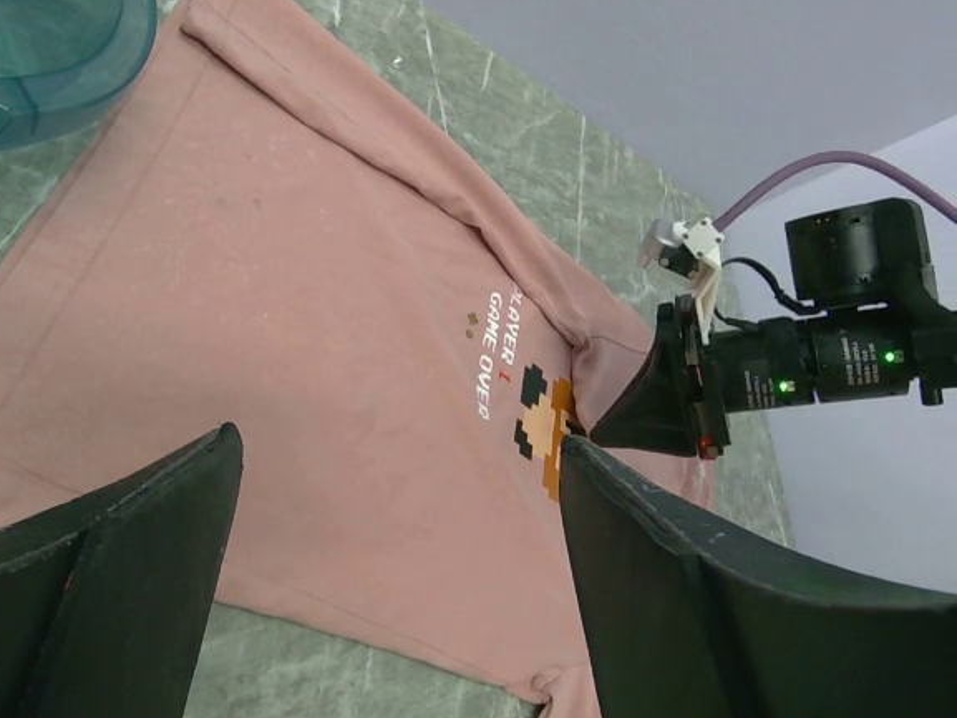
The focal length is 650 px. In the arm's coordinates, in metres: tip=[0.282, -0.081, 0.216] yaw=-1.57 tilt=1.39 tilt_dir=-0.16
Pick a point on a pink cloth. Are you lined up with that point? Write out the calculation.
Pink cloth: pixel (272, 256)
Going straight down, the gripper lands at: (115, 552)
Offset right in the picture: about 0.051 m
Offset up in the picture: about 0.181 m
Picture right, in the arm's axes = (cos(yaw), sin(yaw)) = (cos(-1.57), sin(-1.57)) = (0.001, -1.000)
Picture up, in the arm's axes = (-sin(yaw), cos(yaw)) = (1.000, 0.001)
Move = offset right * picture right + offset up * picture up = 0.051 * (0.001, -1.000) + 0.181 * (1.000, 0.001) = (0.181, -0.051) m
New position = tip + move = (0.282, -0.081) + (0.181, -0.051) = (0.463, -0.132) m
Length of the move = sqrt(0.181^2 + (-0.051)^2) = 0.188 m
Lined up (within 0.02 m)? 0.188 >= 0.02, so no
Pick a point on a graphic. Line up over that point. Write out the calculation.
Graphic: pixel (546, 422)
Going straight down, the gripper lands at: (115, 552)
Offset right in the picture: about 0.303 m
Offset up in the picture: about 0.140 m
Picture right, in the arm's axes = (cos(yaw), sin(yaw)) = (cos(-1.57), sin(-1.57)) = (0.001, -1.000)
Picture up, in the arm's axes = (-sin(yaw), cos(yaw)) = (1.000, 0.001)
Move = offset right * picture right + offset up * picture up = 0.303 * (0.001, -1.000) + 0.140 * (1.000, 0.001) = (0.140, -0.303) m
New position = tip + move = (0.282, -0.081) + (0.140, -0.303) = (0.422, -0.384) m
Length of the move = sqrt(0.140^2 + (-0.303)^2) = 0.334 m
Already lined up (within 0.02 m)? 0.334 >= 0.02, so no
